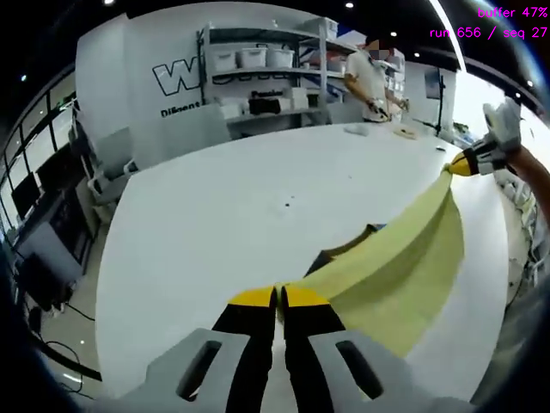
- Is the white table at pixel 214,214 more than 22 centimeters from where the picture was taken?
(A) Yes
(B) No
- (A) Yes
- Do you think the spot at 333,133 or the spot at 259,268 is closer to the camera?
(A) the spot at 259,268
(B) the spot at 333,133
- (A) the spot at 259,268
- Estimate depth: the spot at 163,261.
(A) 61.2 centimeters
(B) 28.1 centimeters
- (B) 28.1 centimeters
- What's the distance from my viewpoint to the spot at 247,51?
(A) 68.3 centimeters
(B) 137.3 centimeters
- (B) 137.3 centimeters
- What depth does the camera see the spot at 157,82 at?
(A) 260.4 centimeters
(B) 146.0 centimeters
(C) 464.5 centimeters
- (B) 146.0 centimeters
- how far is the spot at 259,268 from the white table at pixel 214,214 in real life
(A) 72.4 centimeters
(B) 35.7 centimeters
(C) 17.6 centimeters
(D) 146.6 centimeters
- (C) 17.6 centimeters
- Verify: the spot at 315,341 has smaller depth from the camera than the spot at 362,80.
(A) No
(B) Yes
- (B) Yes
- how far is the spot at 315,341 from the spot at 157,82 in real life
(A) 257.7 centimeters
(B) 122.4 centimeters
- (A) 257.7 centimeters
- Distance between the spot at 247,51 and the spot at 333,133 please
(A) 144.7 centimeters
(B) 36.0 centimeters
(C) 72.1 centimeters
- (A) 144.7 centimeters
